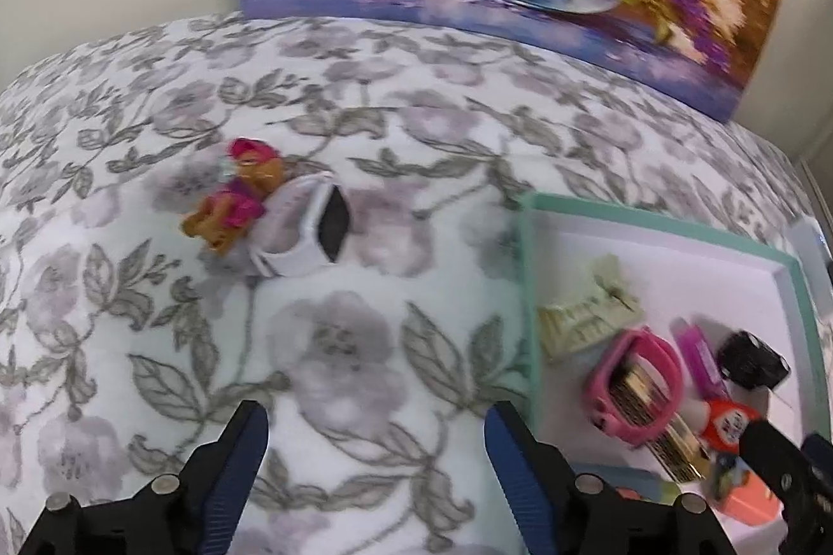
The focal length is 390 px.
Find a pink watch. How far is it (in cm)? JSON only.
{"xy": [638, 430], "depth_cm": 14.2}
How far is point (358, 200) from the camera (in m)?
0.230
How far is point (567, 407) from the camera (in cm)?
17.8
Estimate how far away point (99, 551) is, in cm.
5.8
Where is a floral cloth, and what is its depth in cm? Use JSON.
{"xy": [58, 341], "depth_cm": 19.3}
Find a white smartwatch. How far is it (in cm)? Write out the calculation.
Pixel: (299, 235)
Endpoints: (247, 246), (347, 208)
Apparent size = √((347 − 247)² + (246 − 208)²) = 107 px
True size ≈ 5.8 cm
Distance = focal length × true size ÷ apparent size = 390 × 5.8 ÷ 107 = 21.1 cm
